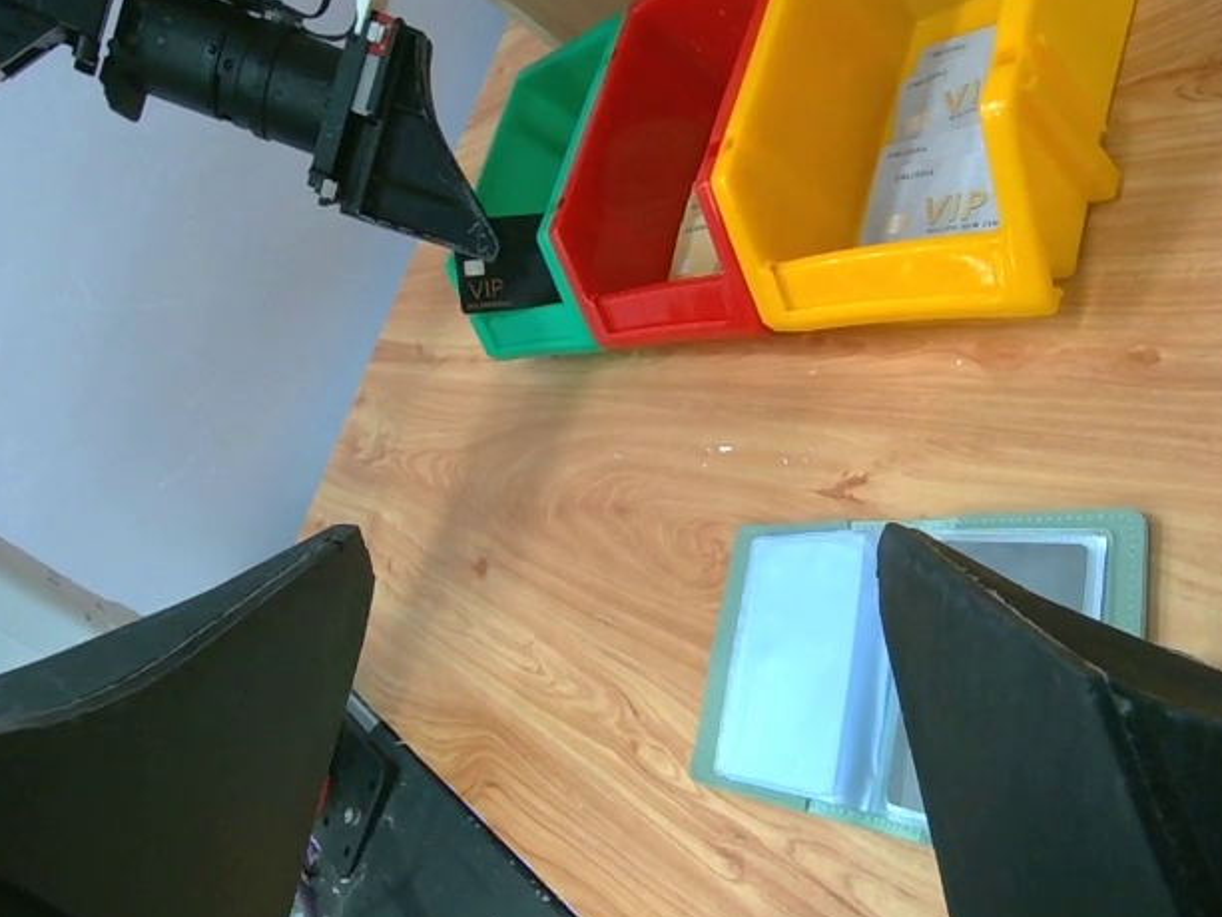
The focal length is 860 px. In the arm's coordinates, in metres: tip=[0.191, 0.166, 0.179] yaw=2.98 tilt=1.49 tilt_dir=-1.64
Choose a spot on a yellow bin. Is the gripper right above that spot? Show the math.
Yellow bin: at (856, 22)
Spot straight below the gripper: (1042, 726)
Offset right in the picture ≈ 0.016 m, after correcting for the viewing angle (in raw pixels, the point is left of the landing spot)
Offset up in the picture ≈ 0.286 m
Picture right, in the arm's axes = (cos(yaw), sin(yaw)) = (cos(2.98), sin(2.98)) = (-0.987, 0.161)
Picture up, in the arm's axes = (-sin(yaw), cos(yaw)) = (-0.161, -0.987)
Move = offset right * picture right + offset up * picture up = 0.016 * (-0.987, 0.161) + 0.286 * (-0.161, -0.987) = (-0.062, -0.280) m
Goal = tip + move = (0.191, 0.166) + (-0.062, -0.280) = (0.129, -0.114) m
Distance to move = sqrt((-0.062)^2 + (-0.280)^2) = 0.287 m
Lined up (within 0.02 m)? 0.287 >= 0.02, so no
